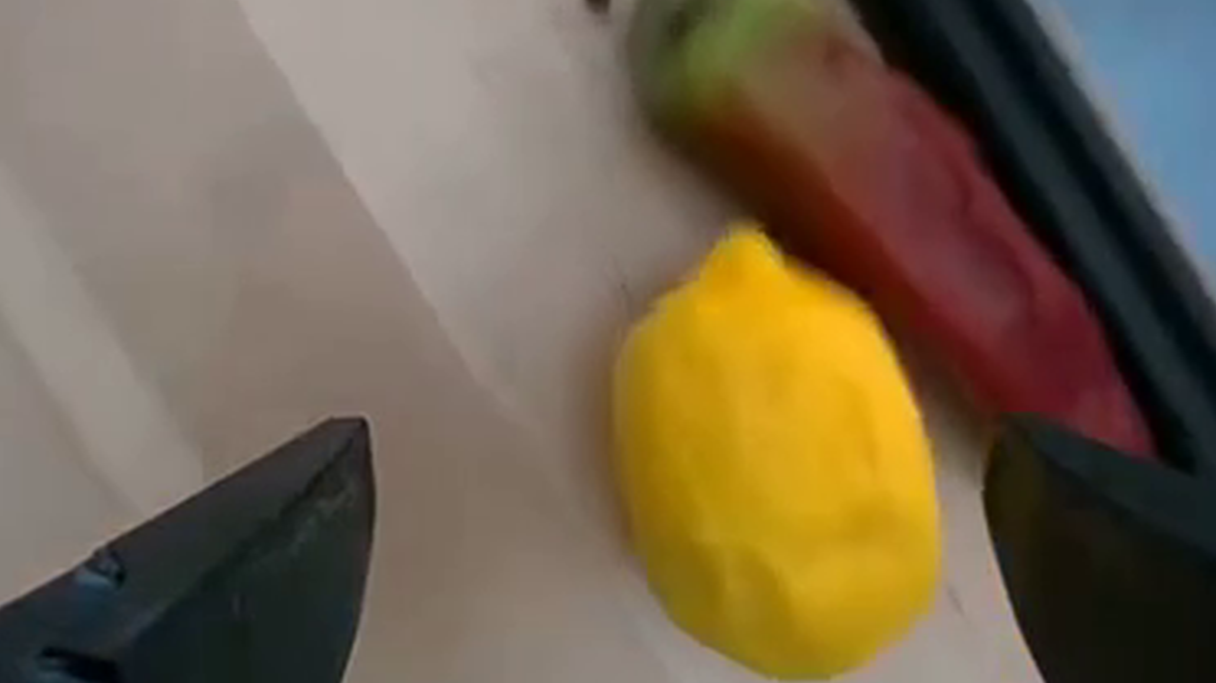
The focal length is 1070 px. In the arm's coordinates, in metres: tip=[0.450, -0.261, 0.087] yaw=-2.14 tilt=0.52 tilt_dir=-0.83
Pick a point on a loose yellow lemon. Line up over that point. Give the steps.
Loose yellow lemon: at (773, 465)
Spot straight below the gripper: (562, 461)
Gap right in the image ≈ 0.024 m
Gap up in the image ≈ 0.000 m
Image right, in the arm's axes = (cos(yaw), sin(yaw)) = (cos(-2.14), sin(-2.14)) = (-0.539, -0.842)
Image up, in the arm's axes = (-sin(yaw), cos(yaw)) = (0.842, -0.539)
Move = gap right · image right + gap up · image up = 0.024 · (-0.539, -0.842) + 0.000 · (0.842, -0.539) = (-0.013, -0.020) m
Goal = tip + move = (0.450, -0.261) + (-0.013, -0.020) = (0.437, -0.281) m
Length of the move = √((-0.013)² + (-0.020)²) = 0.024 m
Lined up to begin with (within 0.02 m)? 0.024 ≥ 0.02, so no
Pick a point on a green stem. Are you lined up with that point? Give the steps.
Green stem: at (727, 37)
Spot straight below the gripper: (562, 461)
Gap right in the image ≈ 0.022 m
Gap up in the image ≈ 0.066 m
Image right, in the arm's axes = (cos(yaw), sin(yaw)) = (cos(-2.14), sin(-2.14)) = (-0.539, -0.842)
Image up, in the arm's axes = (-sin(yaw), cos(yaw)) = (0.842, -0.539)
Move = gap right · image right + gap up · image up = 0.022 · (-0.539, -0.842) + 0.066 · (0.842, -0.539) = (0.044, -0.054) m
Goal = tip + move = (0.450, -0.261) + (0.044, -0.054) = (0.494, -0.315) m
Length of the move = √(0.044² + (-0.054)²) = 0.070 m
Lined up (within 0.02 m)? 0.070 ≥ 0.02, so no
